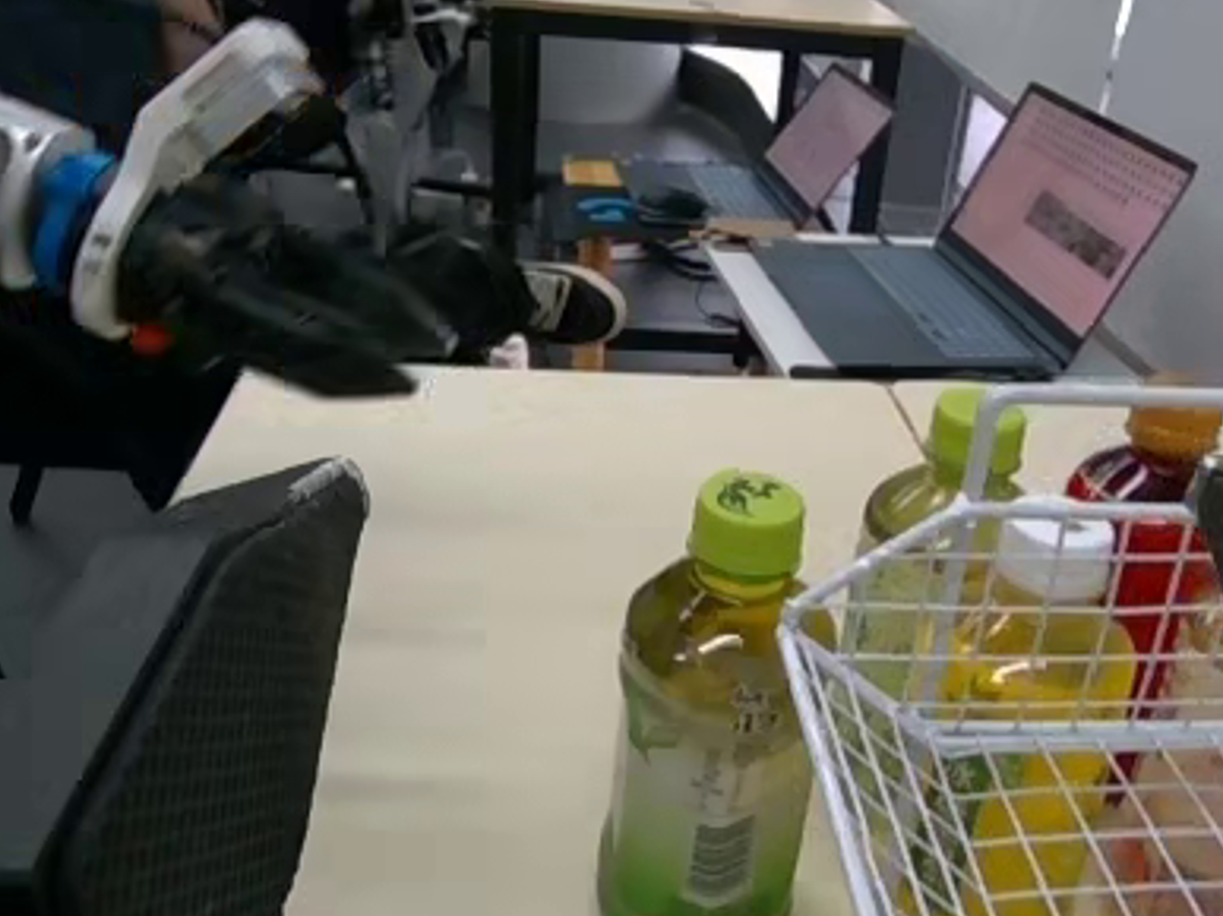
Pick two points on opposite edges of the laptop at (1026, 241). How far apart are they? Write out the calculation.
Actual size: about 33.4 cm
Opposite edges: (828, 356), (1175, 155)
Size in pixels = sqrt((1175 - 828)^2 + (356 - 155)^2) = 401 px
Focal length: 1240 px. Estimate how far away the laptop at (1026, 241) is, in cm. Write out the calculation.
Distance from the camera = focal length * actual size / size in pixels = 1240 * 33.4 / 401 = 103.3 cm
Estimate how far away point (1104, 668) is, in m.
0.325
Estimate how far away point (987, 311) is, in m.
1.153
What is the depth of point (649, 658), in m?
0.335
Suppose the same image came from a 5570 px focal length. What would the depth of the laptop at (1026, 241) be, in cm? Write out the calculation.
Distance from the camera = focal length * actual size / size in pixels = 5570 * 33.4 / 401 = 463.9 cm
